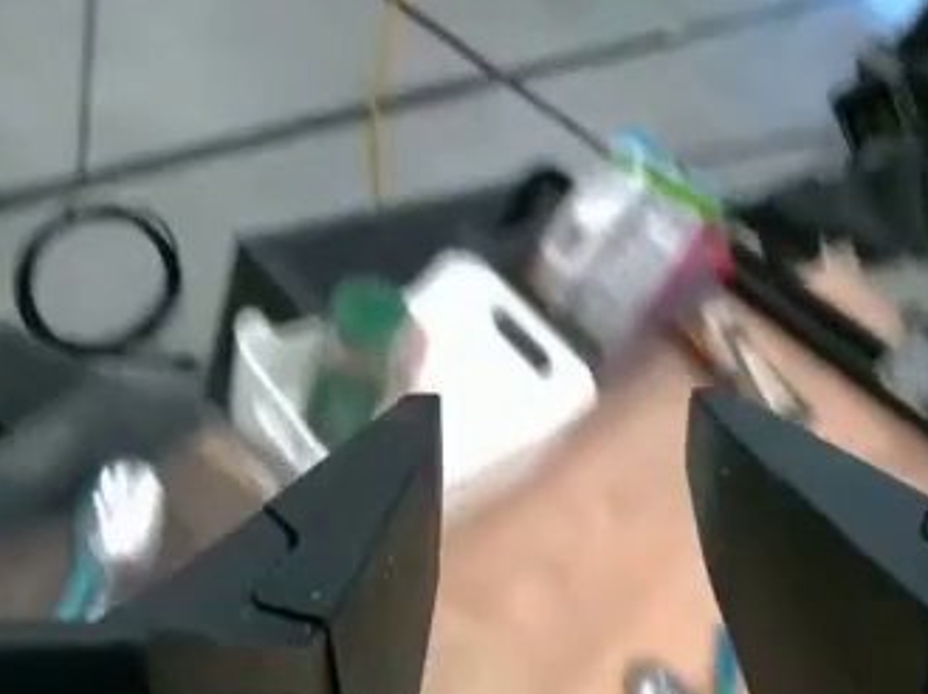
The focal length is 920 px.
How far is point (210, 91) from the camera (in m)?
2.406
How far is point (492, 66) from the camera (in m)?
3.099
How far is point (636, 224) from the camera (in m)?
0.686
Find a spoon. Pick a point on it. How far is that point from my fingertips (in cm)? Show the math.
Where the fingertips would meet: at (557, 420), depth ~ 11.0 cm
Spoon: at (122, 503), depth ~ 45.7 cm
Forward = object depth - fingertip depth = 45.7 - 11.0 = 34.7 cm
Right of the fingertips ~ -18.6 cm
Down from the fingertips ~ 10.3 cm
Total distance = sqrt(forward**2 + right**2 + down**2) = sqrt(34.7**2 + (-18.6)**2 + 10.3**2) = 40.7 cm
